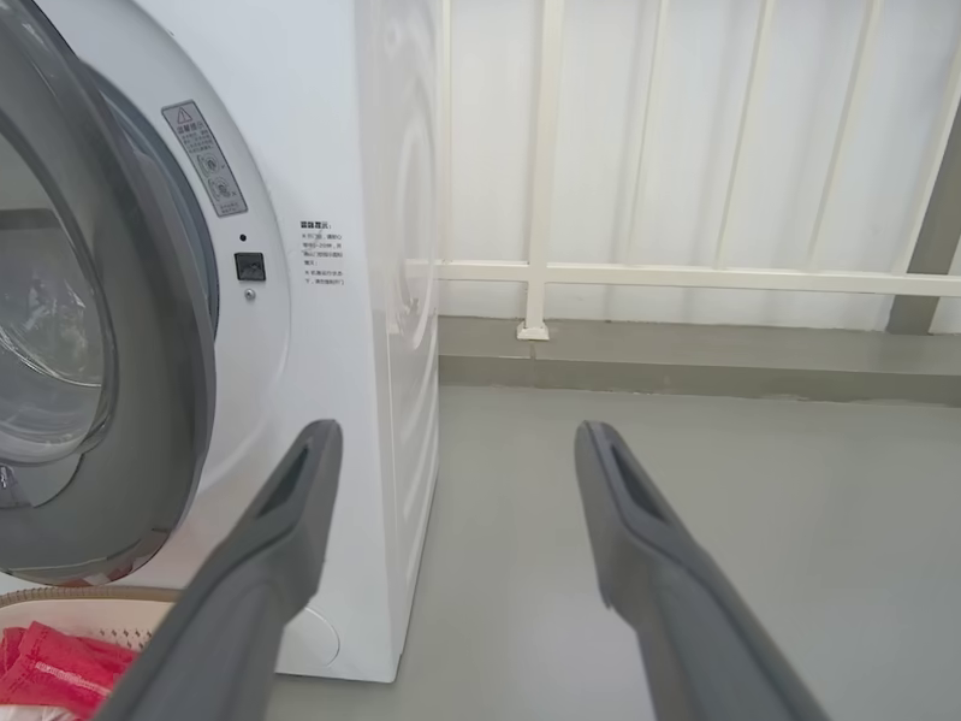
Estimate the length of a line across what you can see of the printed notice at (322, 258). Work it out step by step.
Physical size ≈ 4.6 cm
Edge pixels: (321, 221), (324, 284)
Size in pixels = √((324 - 321)² + (284 - 221)²) = 63 px
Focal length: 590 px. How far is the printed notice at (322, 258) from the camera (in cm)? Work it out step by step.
Depth = focal length · physical size / size in pixels = 590 · 4.6 / 63 = 43.1 cm
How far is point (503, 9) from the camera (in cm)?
123.8
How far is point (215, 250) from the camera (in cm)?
46.1
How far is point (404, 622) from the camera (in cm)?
66.1
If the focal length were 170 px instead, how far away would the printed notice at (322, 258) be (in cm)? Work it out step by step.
Depth = focal length · physical size / size in pixels = 170 · 4.6 / 63 = 12.4 cm
